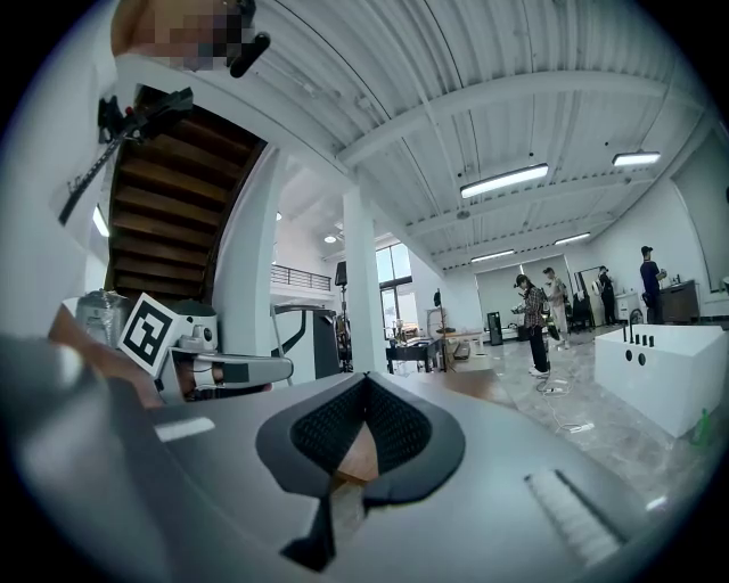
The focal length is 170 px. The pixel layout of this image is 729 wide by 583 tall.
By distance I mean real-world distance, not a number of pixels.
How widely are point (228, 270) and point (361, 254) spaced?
4.533ft

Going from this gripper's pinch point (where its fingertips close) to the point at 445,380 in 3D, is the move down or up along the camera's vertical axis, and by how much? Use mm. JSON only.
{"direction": "down", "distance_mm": 528}

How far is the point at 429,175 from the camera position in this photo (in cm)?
197.1

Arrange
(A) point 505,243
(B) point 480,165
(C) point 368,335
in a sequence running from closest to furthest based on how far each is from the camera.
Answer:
(C) point 368,335 → (B) point 480,165 → (A) point 505,243

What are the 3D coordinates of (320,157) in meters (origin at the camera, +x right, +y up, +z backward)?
(-0.433, 1.238, -1.359)

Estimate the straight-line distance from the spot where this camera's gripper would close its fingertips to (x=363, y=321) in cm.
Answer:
139.3

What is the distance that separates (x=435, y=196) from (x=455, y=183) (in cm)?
54.4

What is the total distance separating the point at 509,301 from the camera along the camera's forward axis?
173.94 inches

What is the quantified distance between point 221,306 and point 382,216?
7.754 feet

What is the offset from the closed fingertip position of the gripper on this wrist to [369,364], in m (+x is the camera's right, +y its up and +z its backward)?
(0.032, -0.592, -1.283)

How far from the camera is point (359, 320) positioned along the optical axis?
1512mm

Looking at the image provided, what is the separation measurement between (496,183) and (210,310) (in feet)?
10.723

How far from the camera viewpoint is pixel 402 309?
626.8cm

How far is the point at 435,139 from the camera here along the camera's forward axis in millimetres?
1435

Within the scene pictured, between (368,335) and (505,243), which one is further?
(505,243)

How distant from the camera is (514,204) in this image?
2034mm

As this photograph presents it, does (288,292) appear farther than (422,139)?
Yes

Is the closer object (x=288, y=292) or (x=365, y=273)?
(x=365, y=273)

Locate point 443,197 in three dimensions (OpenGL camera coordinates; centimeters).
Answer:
(120.8, 144.1, -238.4)

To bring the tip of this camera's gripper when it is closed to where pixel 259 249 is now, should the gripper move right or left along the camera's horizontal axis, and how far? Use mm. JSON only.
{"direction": "left", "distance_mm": 679}

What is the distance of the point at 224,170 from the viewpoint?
3.725ft

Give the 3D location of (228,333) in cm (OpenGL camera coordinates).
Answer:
(-123.3, -39.2, -126.6)

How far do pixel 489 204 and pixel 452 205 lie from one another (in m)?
0.604

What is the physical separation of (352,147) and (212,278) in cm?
254.8

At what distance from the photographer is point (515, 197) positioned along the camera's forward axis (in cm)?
201.8

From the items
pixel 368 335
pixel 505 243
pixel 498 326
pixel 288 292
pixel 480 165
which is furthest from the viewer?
pixel 288 292

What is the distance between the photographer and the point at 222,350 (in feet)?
4.555
